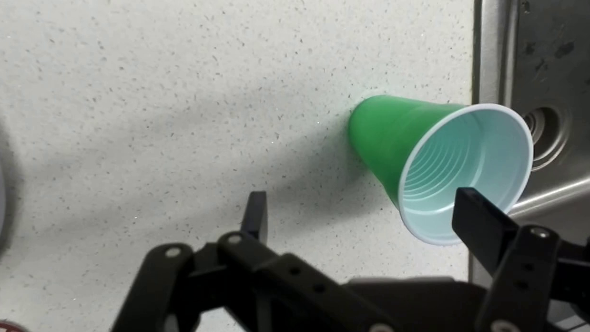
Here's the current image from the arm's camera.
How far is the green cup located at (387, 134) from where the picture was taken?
22.9 centimetres
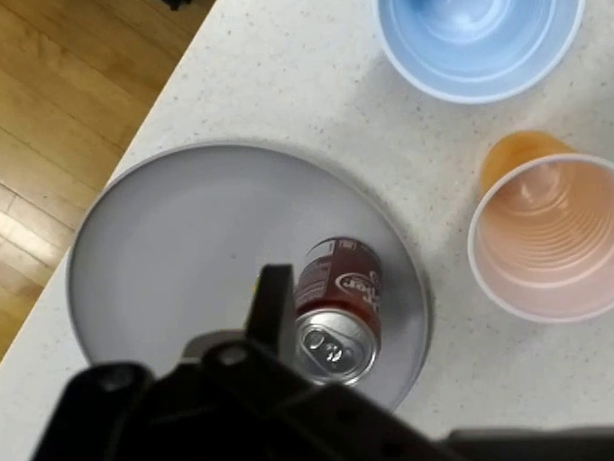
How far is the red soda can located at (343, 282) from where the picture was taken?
39.2 centimetres
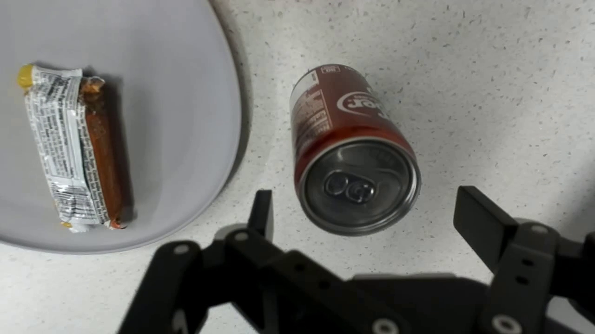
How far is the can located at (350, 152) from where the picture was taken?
14.0 centimetres
